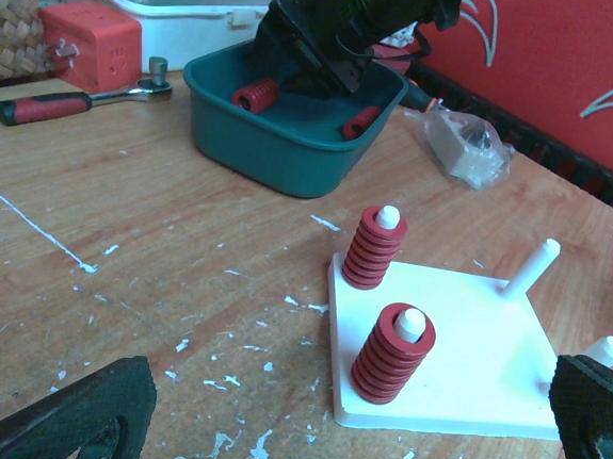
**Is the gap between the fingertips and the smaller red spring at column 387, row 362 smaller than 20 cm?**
Yes.

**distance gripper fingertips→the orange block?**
Looks like 39.2 cm.

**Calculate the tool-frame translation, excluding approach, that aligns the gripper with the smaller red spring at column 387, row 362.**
Shift 1.7 cm to the right and 7.2 cm down.

